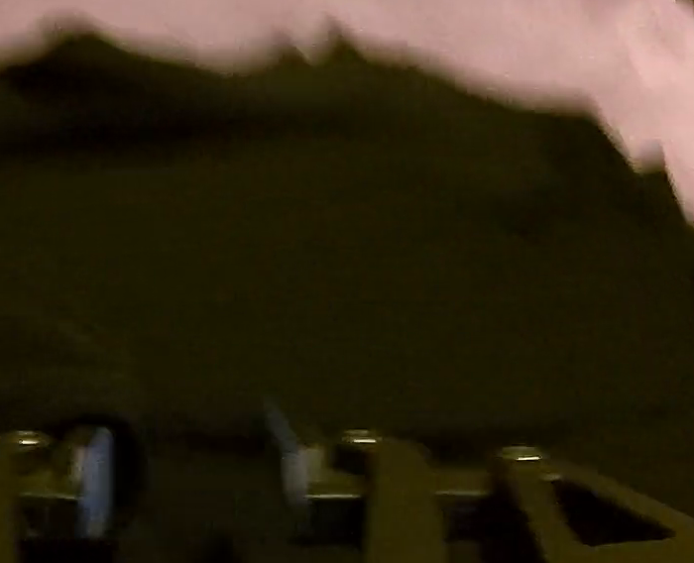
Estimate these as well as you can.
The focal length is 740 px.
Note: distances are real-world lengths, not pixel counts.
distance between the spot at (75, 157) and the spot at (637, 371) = 24.8cm.
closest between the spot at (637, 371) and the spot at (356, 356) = The spot at (356, 356).
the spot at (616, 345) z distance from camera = 30.6cm.
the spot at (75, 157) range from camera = 27.2cm.
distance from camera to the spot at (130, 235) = 25.5cm.
